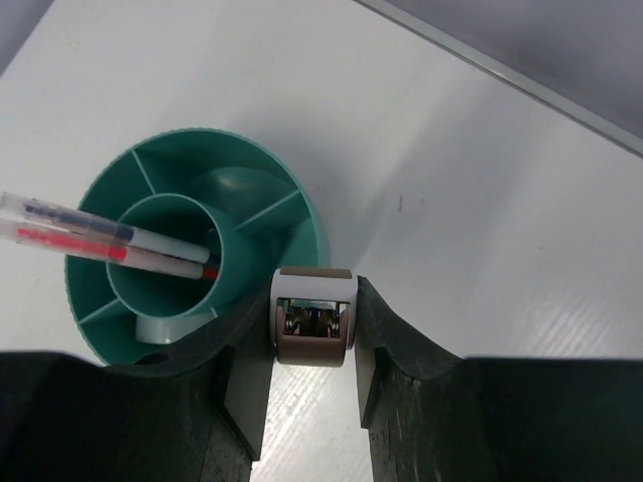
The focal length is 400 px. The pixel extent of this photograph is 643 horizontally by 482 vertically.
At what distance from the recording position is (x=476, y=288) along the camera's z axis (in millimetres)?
288

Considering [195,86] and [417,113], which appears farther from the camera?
[195,86]

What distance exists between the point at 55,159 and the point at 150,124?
3.55 inches

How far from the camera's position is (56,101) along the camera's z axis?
1.131 feet

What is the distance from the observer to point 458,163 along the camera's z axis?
30.0cm

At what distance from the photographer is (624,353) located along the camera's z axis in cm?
27.2

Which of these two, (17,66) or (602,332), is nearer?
(602,332)

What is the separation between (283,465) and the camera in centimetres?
28.7

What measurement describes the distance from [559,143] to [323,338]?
0.264m

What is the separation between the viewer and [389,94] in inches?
12.30

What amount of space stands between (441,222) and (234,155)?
0.157 m

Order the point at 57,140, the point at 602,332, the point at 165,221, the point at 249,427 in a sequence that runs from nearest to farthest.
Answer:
the point at 249,427 < the point at 165,221 < the point at 602,332 < the point at 57,140

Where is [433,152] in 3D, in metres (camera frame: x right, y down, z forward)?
(0.079, -0.066, 0.303)

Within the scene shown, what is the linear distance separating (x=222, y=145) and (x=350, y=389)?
19.2 cm

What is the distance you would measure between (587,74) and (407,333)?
1.036 feet

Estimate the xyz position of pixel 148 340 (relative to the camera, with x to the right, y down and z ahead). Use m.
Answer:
(-0.108, 0.061, 0.232)

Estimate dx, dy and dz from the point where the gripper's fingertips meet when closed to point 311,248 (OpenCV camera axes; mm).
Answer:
(-7, -12, 130)

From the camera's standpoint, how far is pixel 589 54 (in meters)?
0.291

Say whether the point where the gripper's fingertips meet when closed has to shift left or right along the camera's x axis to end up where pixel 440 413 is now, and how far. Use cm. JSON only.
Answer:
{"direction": "right", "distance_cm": 1.9}

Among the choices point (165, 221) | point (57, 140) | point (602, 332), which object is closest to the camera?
point (165, 221)

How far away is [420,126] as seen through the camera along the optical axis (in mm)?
307

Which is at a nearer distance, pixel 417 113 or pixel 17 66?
pixel 417 113

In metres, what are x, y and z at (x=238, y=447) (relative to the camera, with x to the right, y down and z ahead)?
(-0.022, 0.050, 0.093)

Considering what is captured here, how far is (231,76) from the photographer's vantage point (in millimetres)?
329

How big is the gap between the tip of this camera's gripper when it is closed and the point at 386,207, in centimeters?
16.6

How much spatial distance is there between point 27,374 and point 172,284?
21.3 centimetres

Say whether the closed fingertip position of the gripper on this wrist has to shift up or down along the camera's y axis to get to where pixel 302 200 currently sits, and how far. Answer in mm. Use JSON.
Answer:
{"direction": "up", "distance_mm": 41}
